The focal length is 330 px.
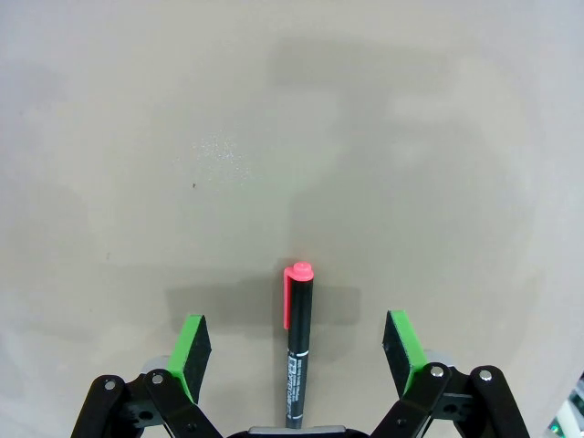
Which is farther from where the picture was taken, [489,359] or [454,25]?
[489,359]

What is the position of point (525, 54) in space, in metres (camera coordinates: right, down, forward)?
(0.119, -0.088, 0.122)

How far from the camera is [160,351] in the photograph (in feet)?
0.561

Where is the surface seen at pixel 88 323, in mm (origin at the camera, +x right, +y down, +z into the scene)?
(-120, 56, 165)

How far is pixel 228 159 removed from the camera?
0.454 ft

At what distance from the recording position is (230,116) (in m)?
0.133

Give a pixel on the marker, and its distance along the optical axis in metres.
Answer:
(297, 347), 0.159 metres

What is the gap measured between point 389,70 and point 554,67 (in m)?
0.103

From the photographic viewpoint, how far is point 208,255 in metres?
0.152

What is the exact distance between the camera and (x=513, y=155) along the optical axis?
13.9 cm

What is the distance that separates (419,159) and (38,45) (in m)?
0.198

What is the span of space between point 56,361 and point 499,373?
252 mm

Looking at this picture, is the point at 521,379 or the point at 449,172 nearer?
the point at 449,172

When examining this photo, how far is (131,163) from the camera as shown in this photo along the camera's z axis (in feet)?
0.451

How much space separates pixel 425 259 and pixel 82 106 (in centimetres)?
18.3

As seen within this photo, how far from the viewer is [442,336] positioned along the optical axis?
172 millimetres

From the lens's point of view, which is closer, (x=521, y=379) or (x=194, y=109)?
(x=194, y=109)

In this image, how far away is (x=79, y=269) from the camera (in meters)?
0.154
